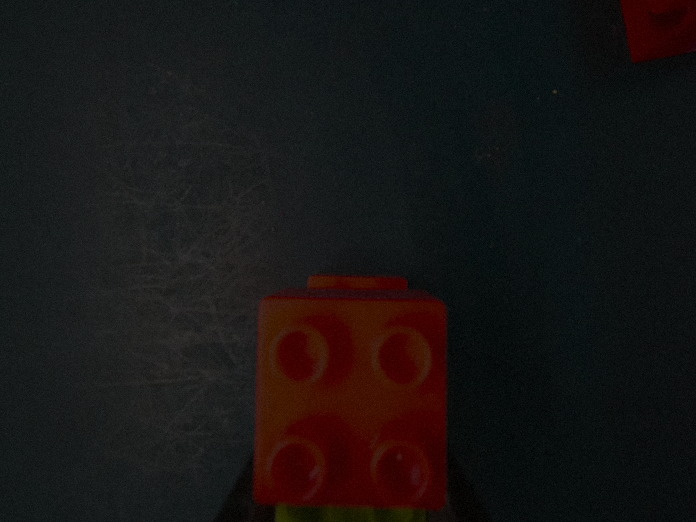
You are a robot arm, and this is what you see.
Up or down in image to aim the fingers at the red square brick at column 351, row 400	up
